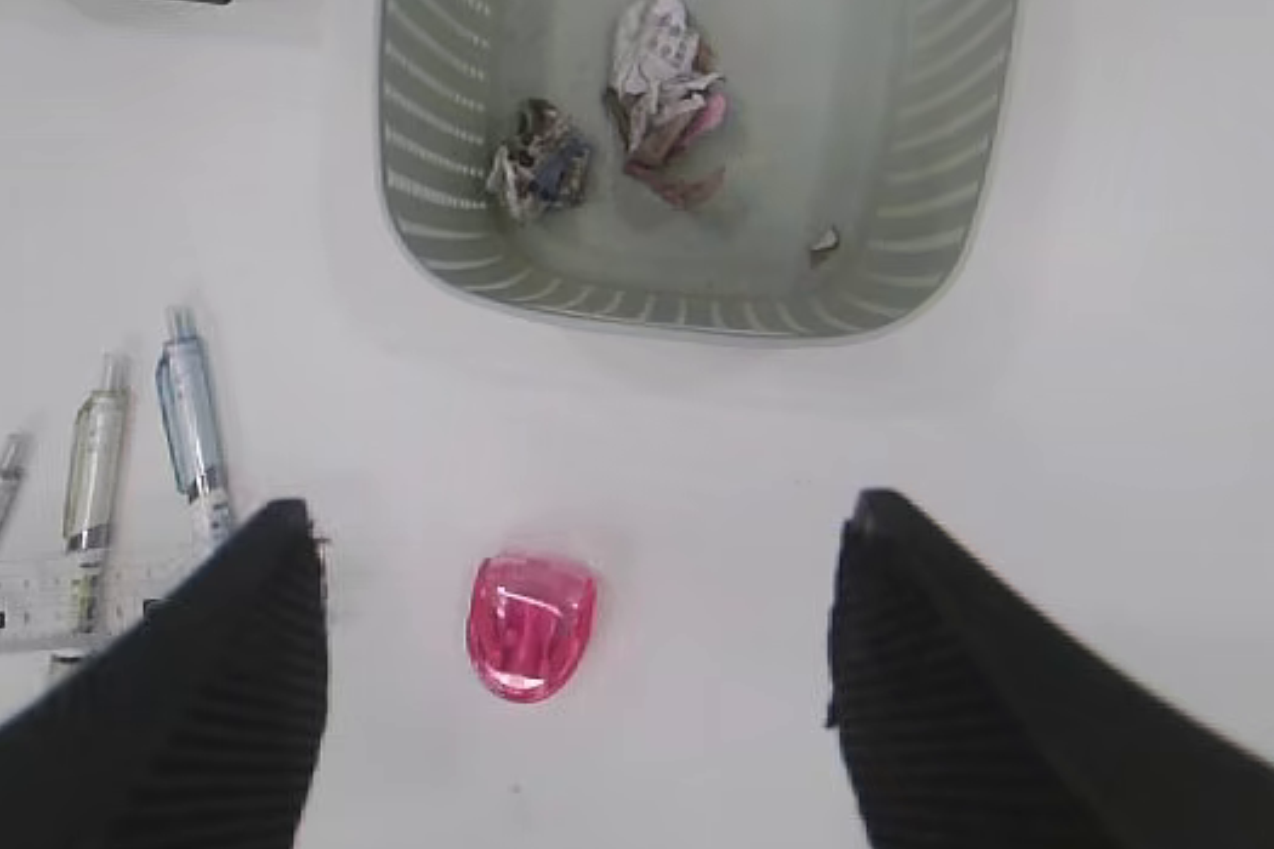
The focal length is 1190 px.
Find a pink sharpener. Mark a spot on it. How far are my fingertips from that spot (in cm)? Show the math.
Where the fingertips would meet: pixel (572, 530), depth ≈ 12.1 cm
Pink sharpener: pixel (532, 602), depth ≈ 35.9 cm
Forward = object depth - fingertip depth = 35.9 - 12.1 = 23.8 cm
Right of the fingertips ≈ -1.4 cm
Down from the fingertips ≈ 7.2 cm
Total distance = sqrt(forward^2 + right^2 + down^2) = sqrt(23.8^2 + (-1.4)^2 + 7.2^2) = 24.9 cm
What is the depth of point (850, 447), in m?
0.37
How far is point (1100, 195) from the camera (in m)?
0.37
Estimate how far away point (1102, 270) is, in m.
0.37
